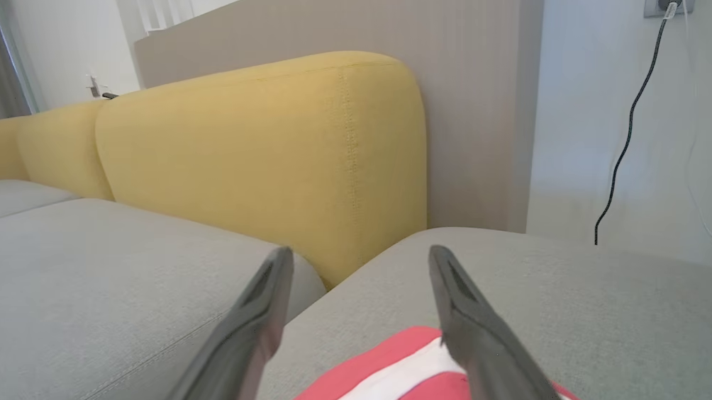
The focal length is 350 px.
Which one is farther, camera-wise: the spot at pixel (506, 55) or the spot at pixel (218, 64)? the spot at pixel (218, 64)
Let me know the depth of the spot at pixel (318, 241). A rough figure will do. about 68 cm
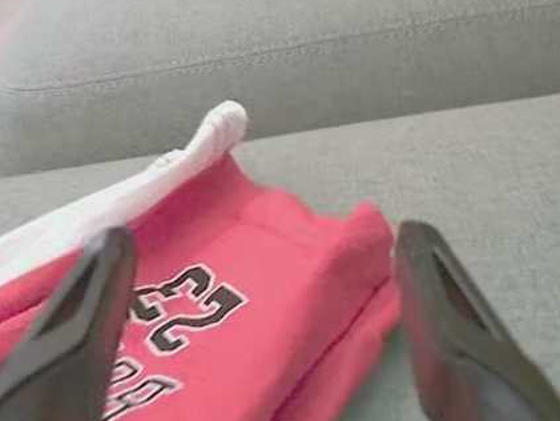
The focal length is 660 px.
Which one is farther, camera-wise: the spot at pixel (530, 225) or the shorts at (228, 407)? the spot at pixel (530, 225)
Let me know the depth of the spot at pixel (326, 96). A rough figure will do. about 46 cm
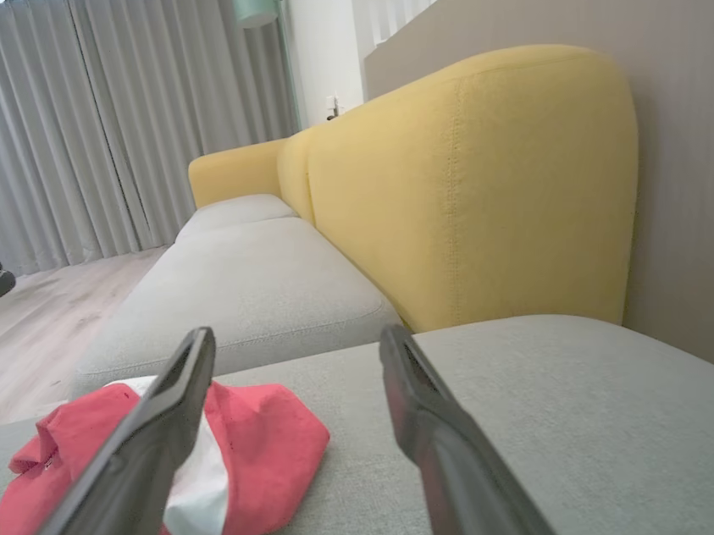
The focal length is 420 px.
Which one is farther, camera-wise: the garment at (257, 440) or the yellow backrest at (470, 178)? the yellow backrest
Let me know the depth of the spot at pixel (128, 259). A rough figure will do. about 313 cm
